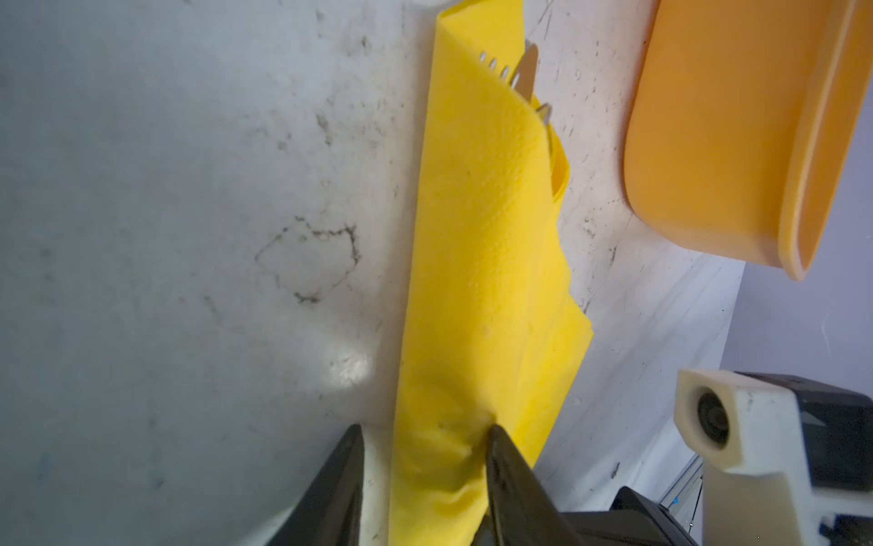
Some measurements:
In this image, the orange plastic tub seen at (756, 73) sits on the gripper's right.
The distance from the camera to the orange plastic tub seen at (756, 73) is 4.4 inches.
